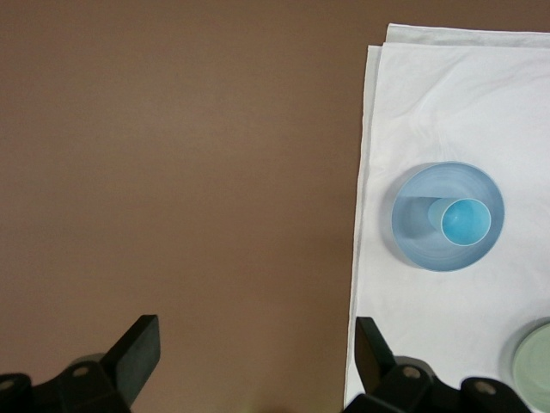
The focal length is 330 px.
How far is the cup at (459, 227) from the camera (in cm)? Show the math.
Physical span ≈ 7.9 cm
Endpoints: (459, 198), (459, 245)
Span in pixels = 245 - 198 = 47 px
Distance = focal length × physical span / span in pixels = 330 × 7.9 / 47 = 55.5 cm
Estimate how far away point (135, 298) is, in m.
0.66
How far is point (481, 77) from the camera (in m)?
0.57
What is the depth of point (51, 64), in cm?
59.6
